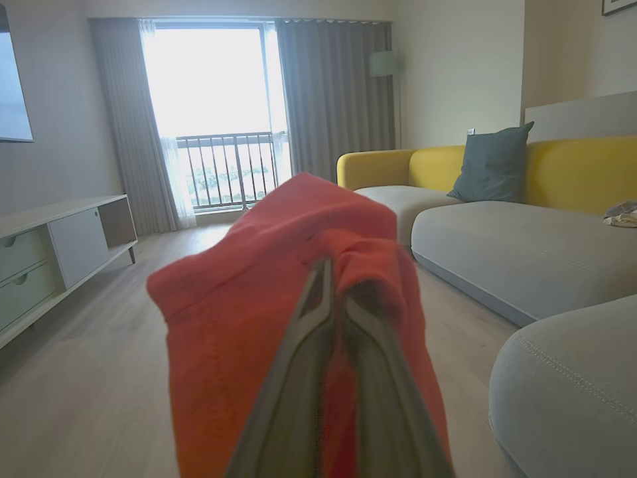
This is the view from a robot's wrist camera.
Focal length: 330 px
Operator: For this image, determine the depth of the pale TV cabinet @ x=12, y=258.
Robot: The pale TV cabinet @ x=12, y=258 sits about 1.24 metres away.
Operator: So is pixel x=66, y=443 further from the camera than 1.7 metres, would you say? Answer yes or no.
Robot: No
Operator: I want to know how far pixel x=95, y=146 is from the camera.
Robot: Looks like 2.79 metres.
